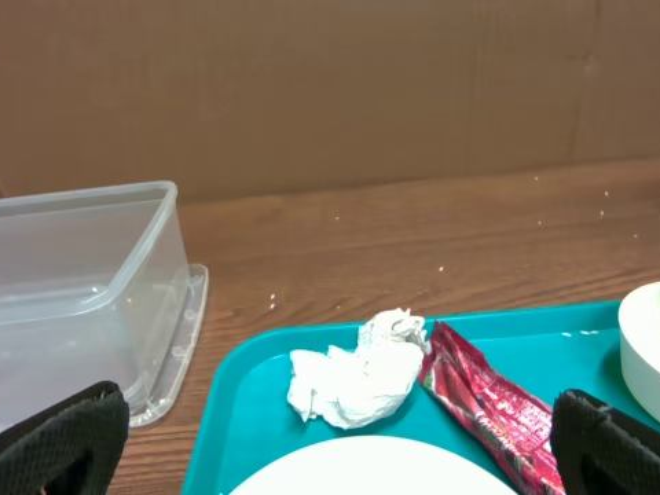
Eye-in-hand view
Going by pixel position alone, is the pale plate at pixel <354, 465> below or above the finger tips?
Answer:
The pale plate at pixel <354, 465> appears below the finger tips in the photo.
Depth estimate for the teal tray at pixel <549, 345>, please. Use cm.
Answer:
It's about 32.6cm away.
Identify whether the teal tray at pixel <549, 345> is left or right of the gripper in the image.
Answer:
Right for the teal tray at pixel <549, 345>.
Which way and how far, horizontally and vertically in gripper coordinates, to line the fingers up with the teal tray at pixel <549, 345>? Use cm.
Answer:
It's 15.3cm right and 13.5cm down.
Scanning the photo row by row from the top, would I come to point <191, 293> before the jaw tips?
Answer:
Yes.
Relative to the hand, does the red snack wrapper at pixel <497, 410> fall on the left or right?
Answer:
Confirmed: right.
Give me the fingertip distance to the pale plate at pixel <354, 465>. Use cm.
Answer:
16.8cm from the fingertips.
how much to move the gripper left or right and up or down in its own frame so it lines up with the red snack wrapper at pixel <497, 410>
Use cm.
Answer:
Move 9.1cm right and 12.6cm down.
